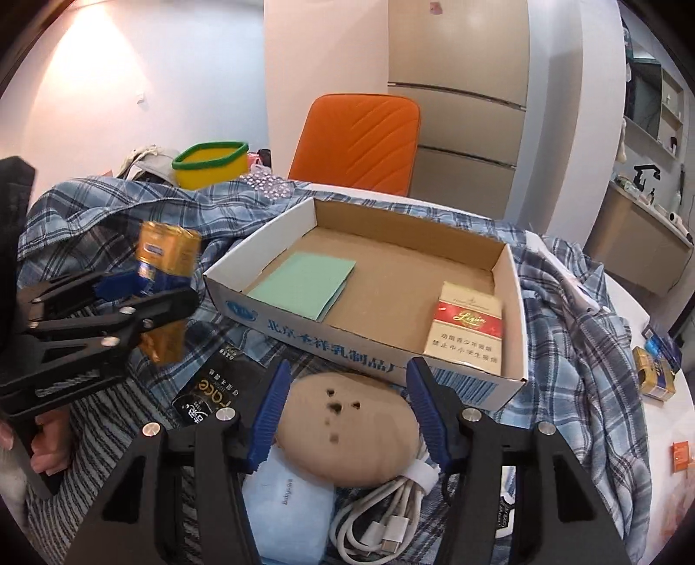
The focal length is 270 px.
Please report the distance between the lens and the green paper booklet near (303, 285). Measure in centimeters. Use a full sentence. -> The camera sees the green paper booklet near (303, 285) at a depth of 23.4 cm.
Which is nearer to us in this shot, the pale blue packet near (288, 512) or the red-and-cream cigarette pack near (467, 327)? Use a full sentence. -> Of the pale blue packet near (288, 512) and the red-and-cream cigarette pack near (467, 327), the lower depth value goes to the pale blue packet.
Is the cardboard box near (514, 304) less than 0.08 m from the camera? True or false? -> false
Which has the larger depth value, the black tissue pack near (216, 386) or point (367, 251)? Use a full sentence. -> Of the black tissue pack near (216, 386) and point (367, 251), the one with the larger depth is point (367, 251).
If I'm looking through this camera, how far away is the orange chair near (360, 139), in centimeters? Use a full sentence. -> Relative to the camera, the orange chair near (360, 139) sits at a depth of 56.8 cm.
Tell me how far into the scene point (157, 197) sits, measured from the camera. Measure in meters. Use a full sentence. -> In this image, the depth of point (157, 197) is roughly 0.256 m.
